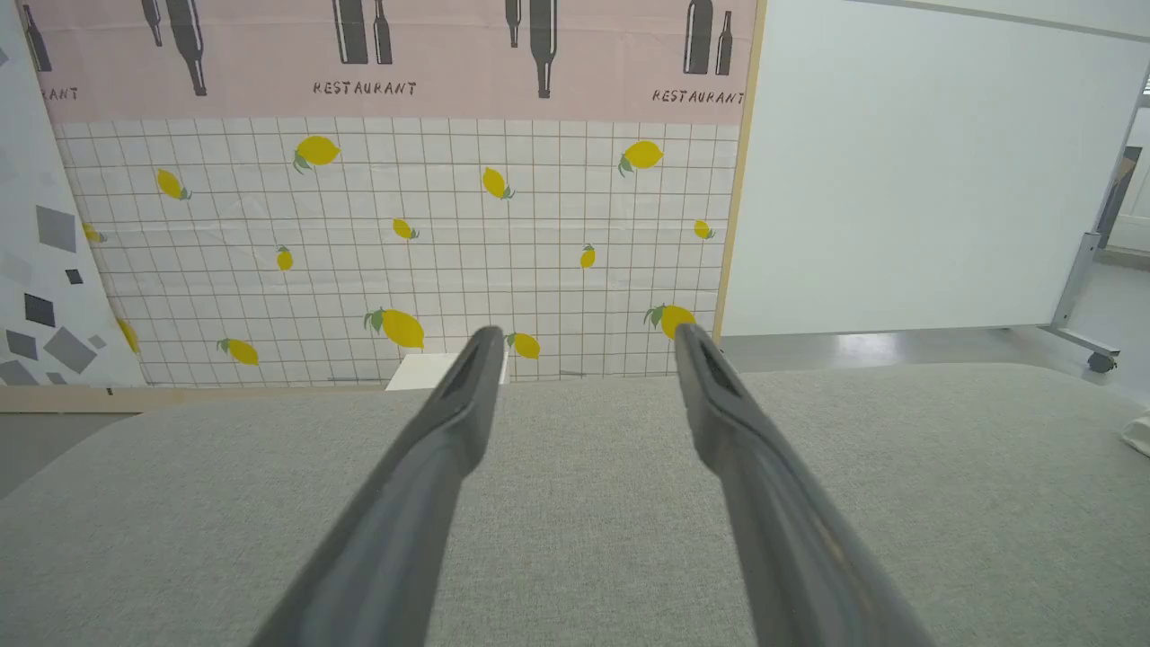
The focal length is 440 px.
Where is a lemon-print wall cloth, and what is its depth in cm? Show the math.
Pixel: (297, 248)
Opposite edges: (94, 252), (722, 247)
Apparent size = sqrt((722 - 94)^2 + (252 - 247)^2) = 628 px
True size ≈ 127.6 cm
Distance = focal length * true size / apparent size = 440 * 127.6 / 628 = 89.4 cm
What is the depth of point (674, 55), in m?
0.789
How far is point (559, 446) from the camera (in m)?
0.364
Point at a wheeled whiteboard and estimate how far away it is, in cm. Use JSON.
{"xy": [940, 119], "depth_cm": 102.7}
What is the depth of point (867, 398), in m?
0.432
